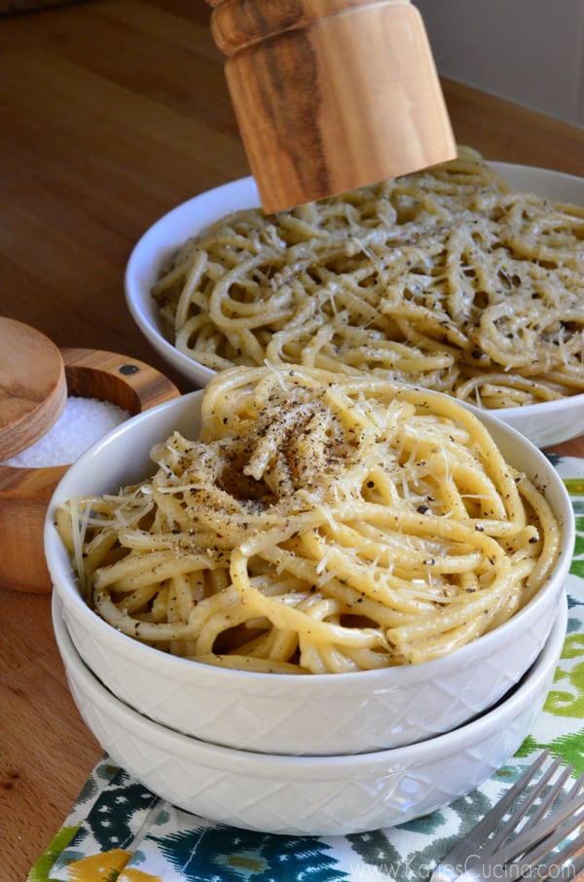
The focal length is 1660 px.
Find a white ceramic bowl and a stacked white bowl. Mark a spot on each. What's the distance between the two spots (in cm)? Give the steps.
White ceramic bowl: at (294, 695), depth ≈ 47.8 cm
Stacked white bowl: at (306, 716), depth ≈ 48.4 cm
Gap in the image plane ≈ 0.8 cm
Depth gap = 48.4 - 47.8 = 0.6 cm
Straight-line distance = √(gap in the image plane² + depth gap²) = √(0.8² + 0.6²) = 1.0 cm
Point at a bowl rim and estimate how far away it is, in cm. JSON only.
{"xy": [316, 681], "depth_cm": 47.5}
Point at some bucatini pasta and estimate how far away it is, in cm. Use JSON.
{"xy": [314, 529], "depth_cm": 52.0}
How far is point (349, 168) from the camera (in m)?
0.482
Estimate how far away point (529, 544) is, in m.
0.545
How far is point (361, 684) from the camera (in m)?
0.476
